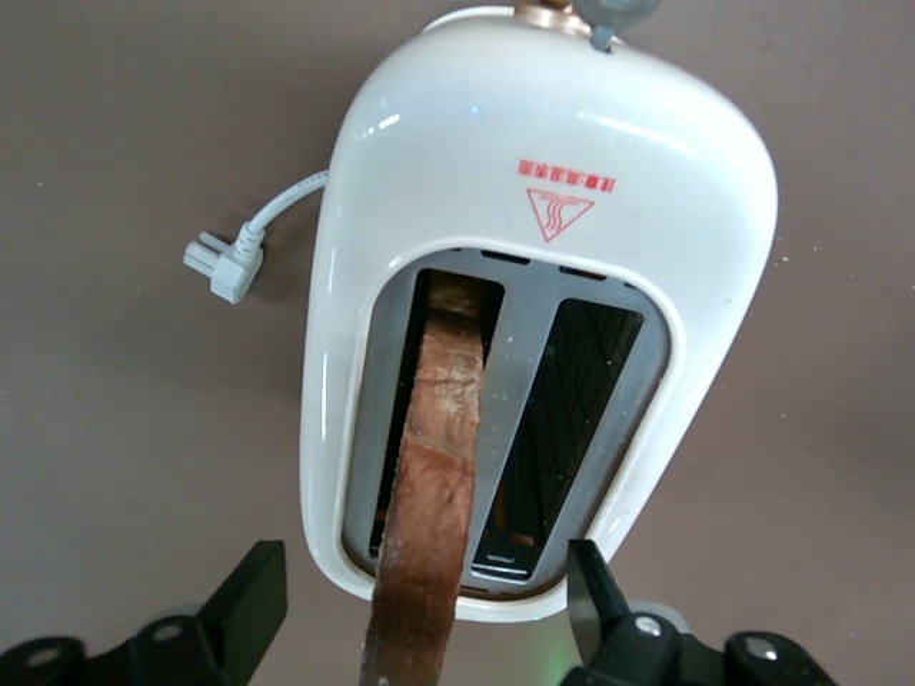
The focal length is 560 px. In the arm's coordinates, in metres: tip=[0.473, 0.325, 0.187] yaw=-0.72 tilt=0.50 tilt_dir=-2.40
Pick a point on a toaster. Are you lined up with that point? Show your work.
Toaster: at (525, 160)
Spot straight below the gripper: (462, 272)
Gap right in the image ≈ 0.025 m
Gap up in the image ≈ 0.107 m
Image right, in the arm's axes = (cos(yaw), sin(yaw)) = (cos(-0.72), sin(-0.72)) = (0.752, -0.659)
Image up, in the arm's axes = (-sin(yaw), cos(yaw)) = (0.659, 0.752)
Move = gap right · image right + gap up · image up = 0.025 · (0.752, -0.659) + 0.107 · (0.659, 0.752) = (0.089, 0.064) m
Goal = tip + move = (0.473, 0.325) + (0.089, 0.064) = (0.562, 0.389) m
Length of the move = √(0.089² + 0.064²) = 0.110 m
Lined up (within 0.02 m)? 0.110 ≥ 0.02, so no
